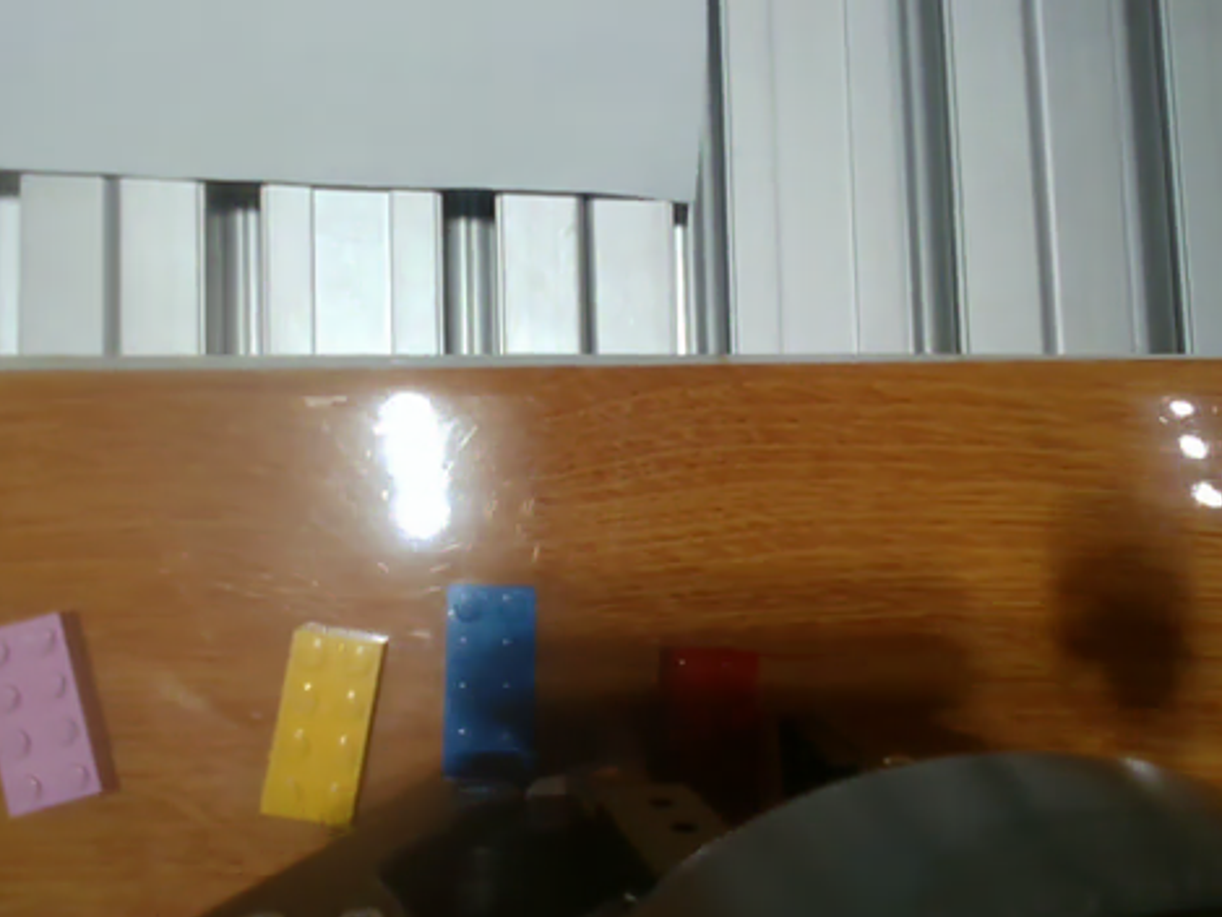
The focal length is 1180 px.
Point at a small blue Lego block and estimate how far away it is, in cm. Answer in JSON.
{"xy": [488, 610], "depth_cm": 21.0}
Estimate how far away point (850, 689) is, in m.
0.22
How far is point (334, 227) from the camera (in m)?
0.23
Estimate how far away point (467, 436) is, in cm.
22.3
